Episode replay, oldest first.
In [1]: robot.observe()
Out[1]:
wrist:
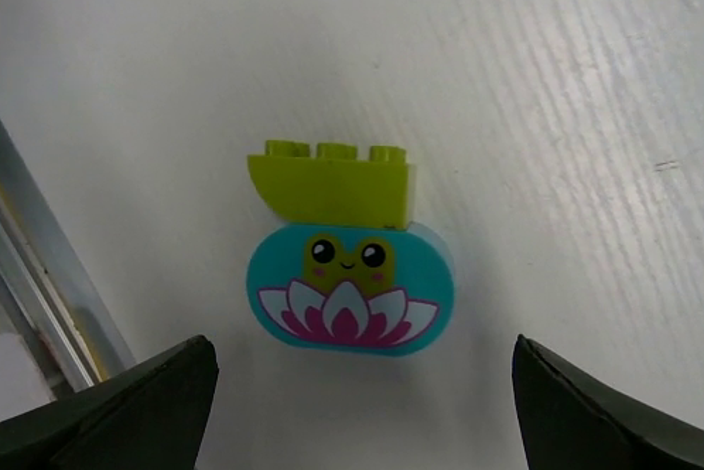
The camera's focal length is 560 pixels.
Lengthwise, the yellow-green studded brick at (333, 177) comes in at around 46 mm.
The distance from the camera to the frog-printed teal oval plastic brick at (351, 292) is 165 mm.
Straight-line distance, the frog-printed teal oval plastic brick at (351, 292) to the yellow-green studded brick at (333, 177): 34 mm.
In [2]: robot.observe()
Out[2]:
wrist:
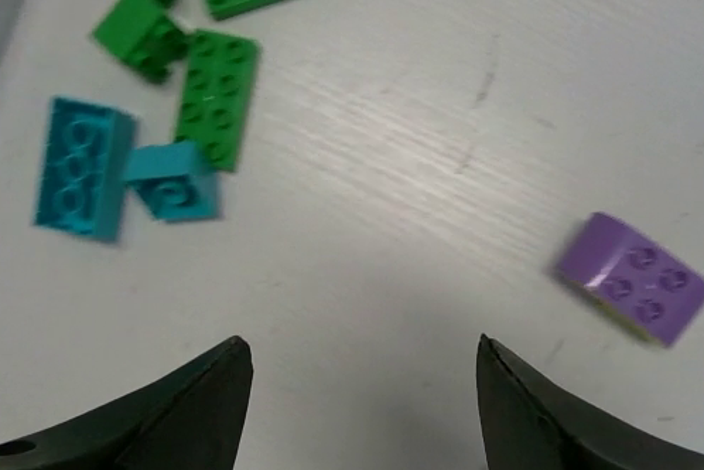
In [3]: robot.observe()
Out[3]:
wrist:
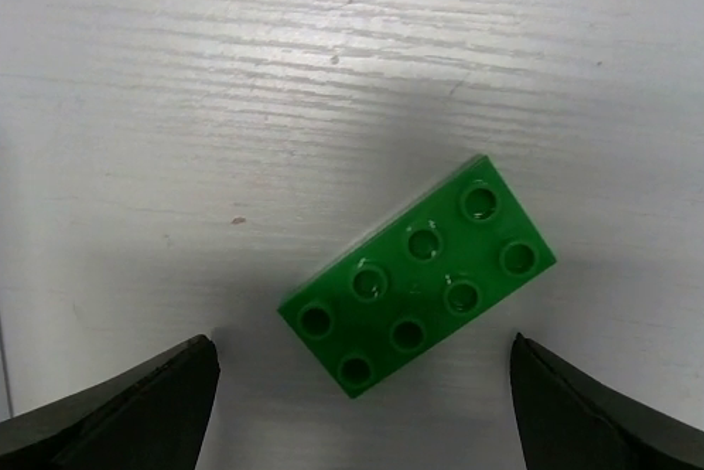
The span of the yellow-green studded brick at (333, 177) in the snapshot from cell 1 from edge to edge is 23 mm.
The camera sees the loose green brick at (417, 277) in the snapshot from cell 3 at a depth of 135 mm.
